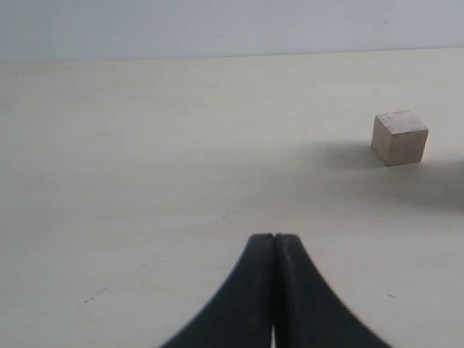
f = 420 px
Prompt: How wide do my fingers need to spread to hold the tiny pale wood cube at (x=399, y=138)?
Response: Approx. 5.7 cm.

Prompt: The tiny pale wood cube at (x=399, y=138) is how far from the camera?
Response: Approx. 41.9 cm.

